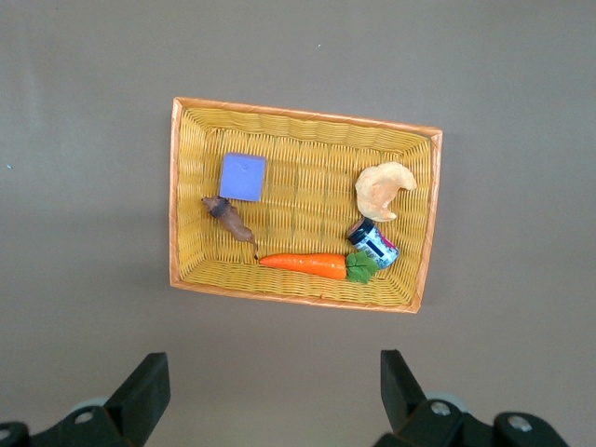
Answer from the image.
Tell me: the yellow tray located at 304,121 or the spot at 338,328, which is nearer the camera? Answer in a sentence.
Looking at the yellow tray located at 304,121 and the spot at 338,328, what sits nearer the lens is the yellow tray located at 304,121.
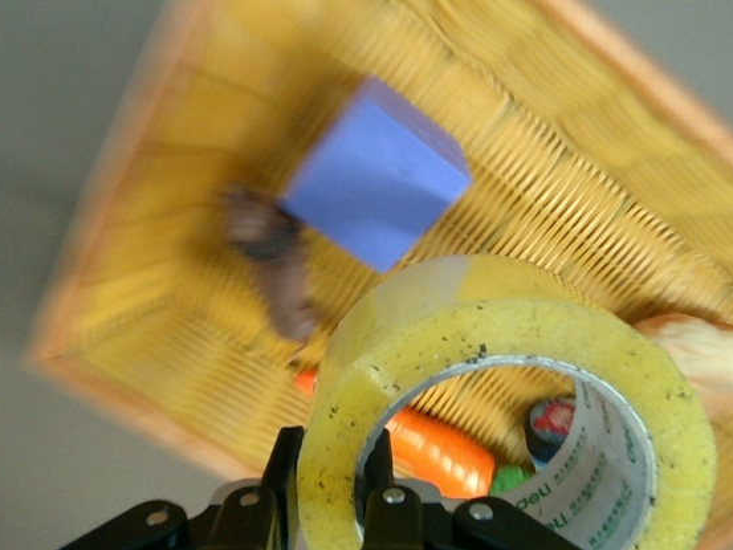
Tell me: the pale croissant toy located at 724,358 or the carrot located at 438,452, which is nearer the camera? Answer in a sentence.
Looking at the pale croissant toy located at 724,358 and the carrot located at 438,452, what sits nearer the lens is the pale croissant toy.
